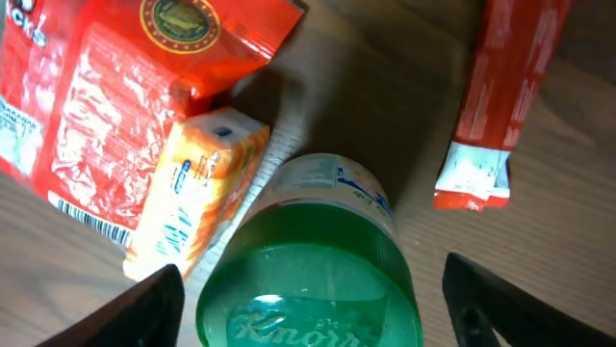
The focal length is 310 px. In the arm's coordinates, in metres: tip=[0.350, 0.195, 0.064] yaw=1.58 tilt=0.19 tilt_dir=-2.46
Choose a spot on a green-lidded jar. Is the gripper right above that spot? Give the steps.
Green-lidded jar: pixel (309, 285)
Going straight down, the gripper lands at: (304, 286)
Error right in the image ≈ 0.003 m
Error up in the image ≈ 0.010 m
Image right, in the arm's axes = (cos(yaw), sin(yaw)) = (cos(1.58), sin(1.58)) = (-0.009, 1.000)
Image up, in the arm's axes = (-sin(yaw), cos(yaw)) = (-1.000, -0.009)
Move = error right · image right + error up · image up = 0.003 · (-0.009, 1.000) + 0.010 · (-1.000, -0.009) = (-0.010, 0.003) m
Target = tip + move = (0.350, 0.195) + (-0.010, 0.003) = (0.340, 0.198) m
Length of the move = √((-0.010)² + 0.003²) = 0.010 m
Lined up (within 0.02 m)? 0.010 < 0.02, so yes
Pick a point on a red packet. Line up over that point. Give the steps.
Red packet: pixel (516, 42)
Going straight down, the gripper lands at: (304, 286)
Error right in the image ≈ 0.078 m
Error up in the image ≈ 0.075 m
Image right, in the arm's axes = (cos(yaw), sin(yaw)) = (cos(1.58), sin(1.58)) = (-0.009, 1.000)
Image up, in the arm's axes = (-sin(yaw), cos(yaw)) = (-1.000, -0.009)
Move = error right · image right + error up · image up = 0.078 · (-0.009, 1.000) + 0.075 · (-1.000, -0.009) = (-0.076, 0.077) m
Target = tip + move = (0.350, 0.195) + (-0.076, 0.077) = (0.274, 0.272) m
Length of the move = √((-0.076)² + 0.077²) = 0.108 m
Lined up already (within 0.02 m)? 0.108 ≥ 0.02, so no
